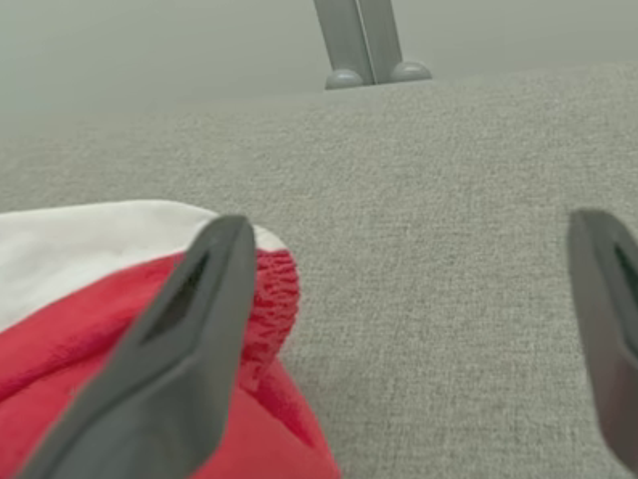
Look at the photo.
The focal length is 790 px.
Q1. I'd like the distance from the camera to the spot at pixel column 447, row 50. Round it.
A1. 72 centimetres

Q2. Depth ordering question: the spot at pixel column 408, row 204 in front of the spot at pixel column 265, row 468 relative to the camera? Return a boolean.
A2. false

Q3. Which is farther away in this picture, the spot at pixel column 383, row 121 or the spot at pixel column 405, row 238?
A3. the spot at pixel column 383, row 121

Q4. How far is the spot at pixel column 175, row 402 from me, looking through this camera? Round it.
A4. 8 centimetres

Q5. Depth estimate for the spot at pixel column 187, row 429, please. Round it.
A5. 9 centimetres

